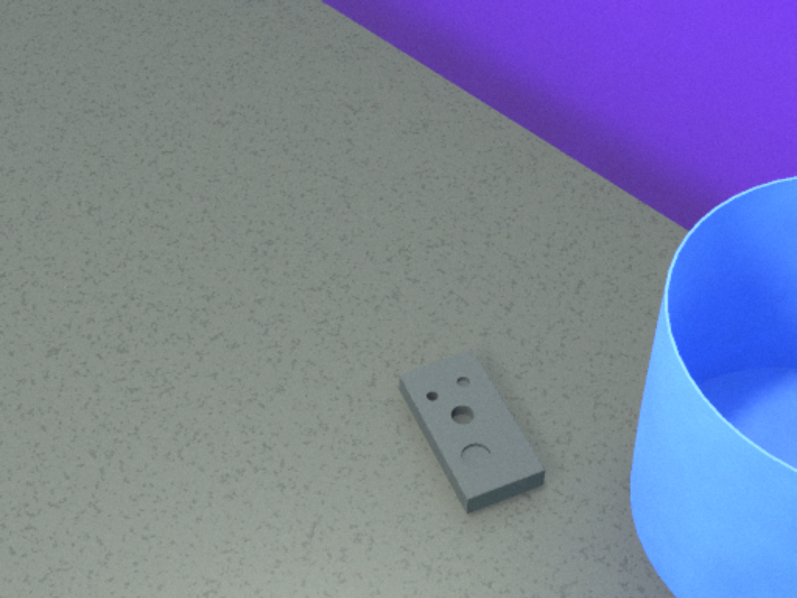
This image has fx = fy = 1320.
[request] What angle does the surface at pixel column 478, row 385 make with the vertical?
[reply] 89 degrees
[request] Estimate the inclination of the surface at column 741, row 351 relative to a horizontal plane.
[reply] 87 degrees
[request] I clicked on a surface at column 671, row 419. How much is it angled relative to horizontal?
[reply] 89 degrees
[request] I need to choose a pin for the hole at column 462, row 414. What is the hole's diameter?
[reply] 0.017 meters
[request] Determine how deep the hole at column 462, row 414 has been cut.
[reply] 0.011 meters
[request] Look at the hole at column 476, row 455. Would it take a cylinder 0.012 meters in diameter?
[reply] yes
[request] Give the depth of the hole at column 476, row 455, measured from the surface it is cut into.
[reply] 0.004 meters
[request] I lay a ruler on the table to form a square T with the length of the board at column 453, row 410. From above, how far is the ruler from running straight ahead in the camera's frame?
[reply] 67 degrees
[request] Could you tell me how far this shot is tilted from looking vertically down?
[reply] 41 degrees
